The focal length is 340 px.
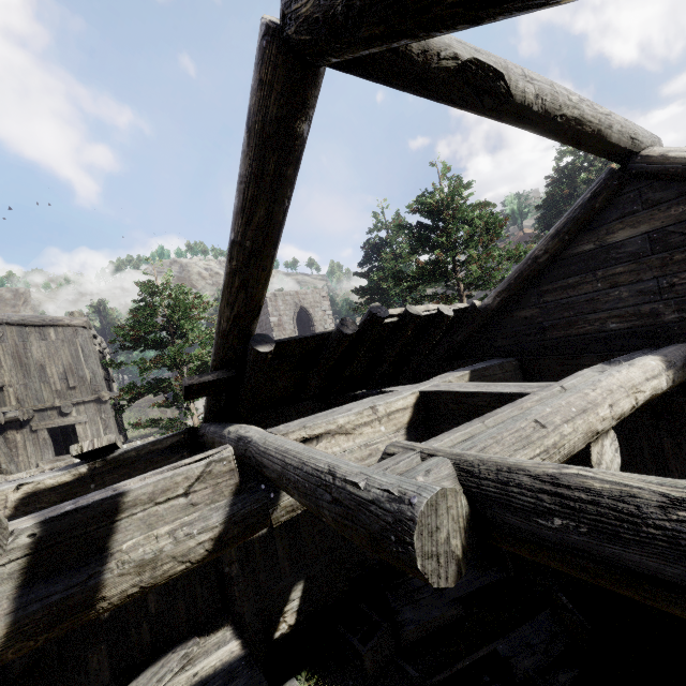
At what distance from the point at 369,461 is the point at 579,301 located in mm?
4023

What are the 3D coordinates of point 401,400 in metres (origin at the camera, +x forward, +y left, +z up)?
(4.27, -0.73, -0.71)

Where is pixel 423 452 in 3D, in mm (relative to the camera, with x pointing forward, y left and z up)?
(2061, -486, -660)

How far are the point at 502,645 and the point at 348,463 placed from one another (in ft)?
16.9

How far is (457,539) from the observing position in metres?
1.57

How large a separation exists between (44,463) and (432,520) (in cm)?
1344

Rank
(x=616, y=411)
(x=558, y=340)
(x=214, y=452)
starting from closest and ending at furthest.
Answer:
1. (x=616, y=411)
2. (x=214, y=452)
3. (x=558, y=340)

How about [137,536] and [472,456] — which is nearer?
[472,456]

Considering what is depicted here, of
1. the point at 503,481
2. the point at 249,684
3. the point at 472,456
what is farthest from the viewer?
the point at 249,684

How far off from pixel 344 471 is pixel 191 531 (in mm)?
1744

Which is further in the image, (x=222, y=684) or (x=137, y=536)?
(x=222, y=684)

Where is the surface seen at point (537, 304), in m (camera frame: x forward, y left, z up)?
(5.68, -3.22, 0.63)

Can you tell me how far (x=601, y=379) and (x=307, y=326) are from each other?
32638 mm

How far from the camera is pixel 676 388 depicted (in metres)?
4.22

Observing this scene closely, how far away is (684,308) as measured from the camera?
13.9 ft

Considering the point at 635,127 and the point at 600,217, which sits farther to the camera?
the point at 600,217

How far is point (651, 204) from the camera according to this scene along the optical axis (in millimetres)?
4410

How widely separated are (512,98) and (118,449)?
6.46 metres

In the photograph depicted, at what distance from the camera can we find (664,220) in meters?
4.32

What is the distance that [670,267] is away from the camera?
430 cm

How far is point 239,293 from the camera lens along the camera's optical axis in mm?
3527

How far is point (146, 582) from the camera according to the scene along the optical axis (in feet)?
8.81

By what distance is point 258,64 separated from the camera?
230cm
